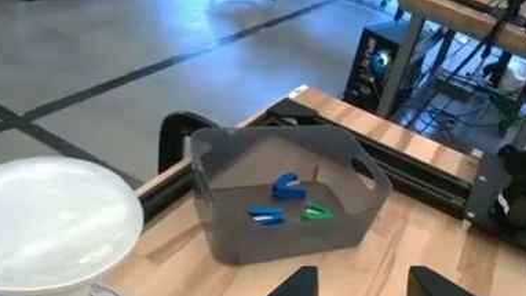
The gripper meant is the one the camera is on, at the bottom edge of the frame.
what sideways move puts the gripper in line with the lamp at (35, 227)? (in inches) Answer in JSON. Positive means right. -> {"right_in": -6}
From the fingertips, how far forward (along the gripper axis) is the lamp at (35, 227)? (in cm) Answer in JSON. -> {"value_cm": 11}
